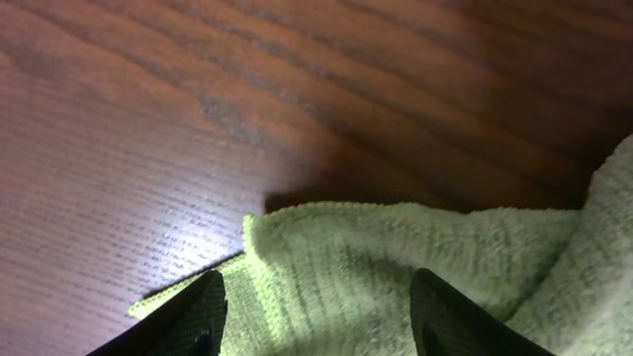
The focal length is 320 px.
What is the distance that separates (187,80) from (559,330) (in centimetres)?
15.6

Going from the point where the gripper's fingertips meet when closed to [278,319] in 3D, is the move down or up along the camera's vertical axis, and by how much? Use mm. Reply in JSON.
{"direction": "down", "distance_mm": 19}

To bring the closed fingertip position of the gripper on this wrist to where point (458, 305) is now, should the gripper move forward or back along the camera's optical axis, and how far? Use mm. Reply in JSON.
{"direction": "back", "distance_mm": 24}

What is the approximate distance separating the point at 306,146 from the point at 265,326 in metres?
0.071

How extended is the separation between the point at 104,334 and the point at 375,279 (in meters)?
0.117

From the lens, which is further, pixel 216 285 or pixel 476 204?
pixel 476 204

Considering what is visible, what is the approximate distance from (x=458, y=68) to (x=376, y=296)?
0.088 meters

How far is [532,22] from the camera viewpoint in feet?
0.373

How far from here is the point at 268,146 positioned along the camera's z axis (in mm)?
123

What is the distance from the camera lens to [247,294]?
0.123 metres

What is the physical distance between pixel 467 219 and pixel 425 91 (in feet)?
0.162

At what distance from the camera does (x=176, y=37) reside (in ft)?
0.396

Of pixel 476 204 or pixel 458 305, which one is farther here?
pixel 476 204

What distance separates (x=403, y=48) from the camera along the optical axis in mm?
117

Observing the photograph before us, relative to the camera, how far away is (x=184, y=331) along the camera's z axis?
0.222 feet

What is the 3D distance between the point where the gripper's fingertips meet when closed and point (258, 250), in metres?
0.031

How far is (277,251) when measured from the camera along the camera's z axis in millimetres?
117

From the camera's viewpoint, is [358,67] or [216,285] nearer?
[216,285]

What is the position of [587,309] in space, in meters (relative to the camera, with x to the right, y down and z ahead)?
(0.089, 0.043, 0.103)

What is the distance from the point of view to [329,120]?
0.396 feet

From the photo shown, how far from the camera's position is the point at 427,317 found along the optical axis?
0.269 ft

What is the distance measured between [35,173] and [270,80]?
0.103 m

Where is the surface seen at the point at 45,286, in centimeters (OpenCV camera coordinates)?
(-11.3, 4.6, 13.4)

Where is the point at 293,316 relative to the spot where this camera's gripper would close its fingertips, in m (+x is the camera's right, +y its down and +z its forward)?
(-0.007, 0.017, 0.024)

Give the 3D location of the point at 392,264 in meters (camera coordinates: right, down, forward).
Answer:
(0.028, 0.031, 0.114)
